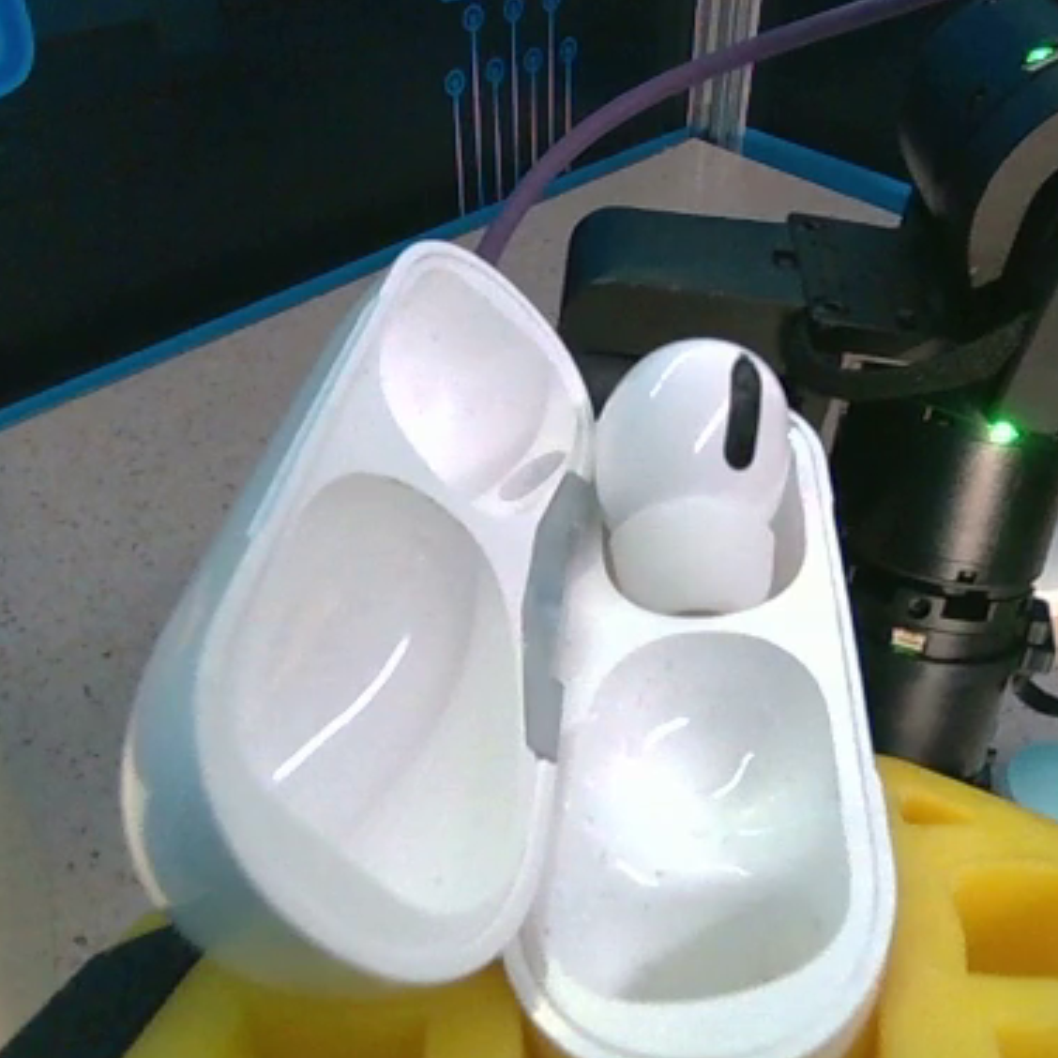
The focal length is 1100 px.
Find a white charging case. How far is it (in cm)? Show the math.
Location: (423, 755)
Endpoints: (215, 543), (893, 885)
Apparent size = sqrt((893 - 215)^2 + (885 - 543)^2) = 759 px
Real size: about 4.1 cm
Depth = focal length * real size / apparent size = 1100 * 4.1 / 759 = 5.9 cm
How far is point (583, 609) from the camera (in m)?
0.08
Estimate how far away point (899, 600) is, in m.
0.25
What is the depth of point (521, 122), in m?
0.80
